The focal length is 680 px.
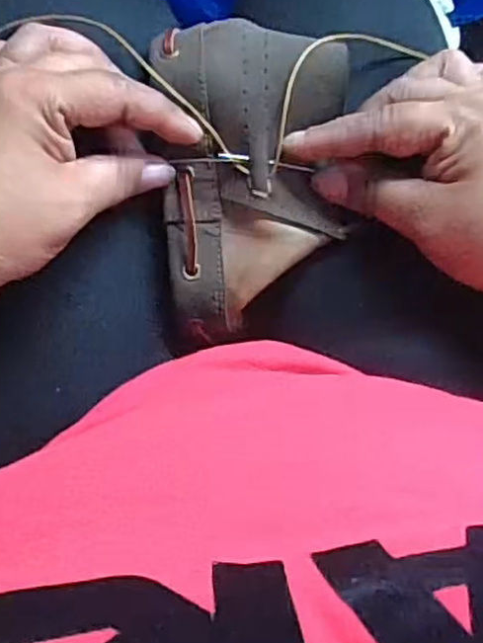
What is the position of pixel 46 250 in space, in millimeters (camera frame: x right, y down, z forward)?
(-80, -29, 275)

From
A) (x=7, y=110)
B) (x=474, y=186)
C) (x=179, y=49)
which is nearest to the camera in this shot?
(x=7, y=110)

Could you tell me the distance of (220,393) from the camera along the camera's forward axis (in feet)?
0.933

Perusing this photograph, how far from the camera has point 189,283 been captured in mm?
317

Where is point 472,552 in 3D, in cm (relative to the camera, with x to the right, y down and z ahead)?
(5.7, 5.7, 17.1)

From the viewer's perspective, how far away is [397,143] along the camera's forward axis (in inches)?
11.53

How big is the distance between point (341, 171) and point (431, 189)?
0.043 meters

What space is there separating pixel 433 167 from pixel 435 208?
0.018m

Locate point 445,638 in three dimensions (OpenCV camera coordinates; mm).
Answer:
(44, 69, 149)

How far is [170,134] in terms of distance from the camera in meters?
0.298

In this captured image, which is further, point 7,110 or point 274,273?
point 274,273

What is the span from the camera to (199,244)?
31.8 centimetres

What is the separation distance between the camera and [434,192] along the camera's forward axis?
11.42 inches

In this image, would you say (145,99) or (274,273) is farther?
(274,273)

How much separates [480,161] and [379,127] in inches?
1.72

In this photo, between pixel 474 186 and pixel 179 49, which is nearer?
pixel 474 186

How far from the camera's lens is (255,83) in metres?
0.304

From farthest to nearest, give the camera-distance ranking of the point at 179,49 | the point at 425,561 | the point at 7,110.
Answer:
the point at 179,49 → the point at 7,110 → the point at 425,561

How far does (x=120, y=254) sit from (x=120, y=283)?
0.046ft

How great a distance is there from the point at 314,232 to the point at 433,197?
0.186ft

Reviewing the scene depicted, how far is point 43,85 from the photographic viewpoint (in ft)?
0.845

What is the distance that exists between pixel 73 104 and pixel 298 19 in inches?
6.65

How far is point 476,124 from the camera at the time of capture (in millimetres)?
280
